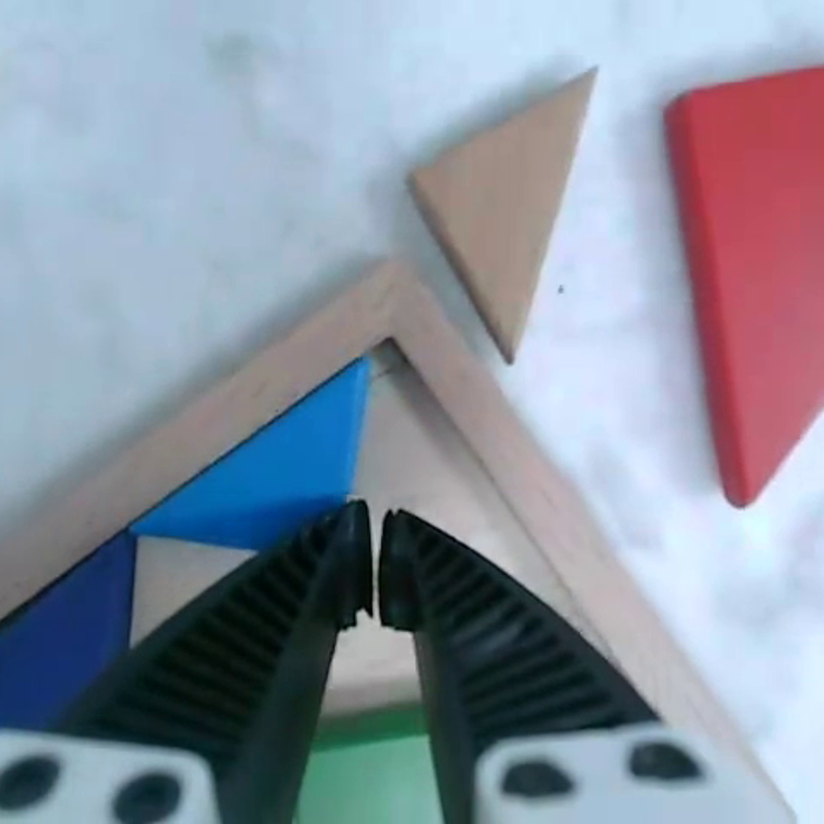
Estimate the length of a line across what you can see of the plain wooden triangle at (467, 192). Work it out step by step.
True span ≈ 2.4 cm
Opposite edges: (409, 175), (556, 218)
Span in pixels = √((556 - 409)² + (218 - 175)²) = 153 px
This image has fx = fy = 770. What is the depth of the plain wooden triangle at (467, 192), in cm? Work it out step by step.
Distance = focal length · true span / span in pixels = 770 · 2.4 / 153 = 12.1 cm
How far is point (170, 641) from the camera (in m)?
0.093
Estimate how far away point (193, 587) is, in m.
0.127
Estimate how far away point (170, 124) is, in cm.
11.9
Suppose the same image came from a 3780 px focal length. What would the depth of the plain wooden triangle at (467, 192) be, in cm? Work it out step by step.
Distance = focal length · true span / span in pixels = 3780 · 2.4 / 153 = 59.3 cm
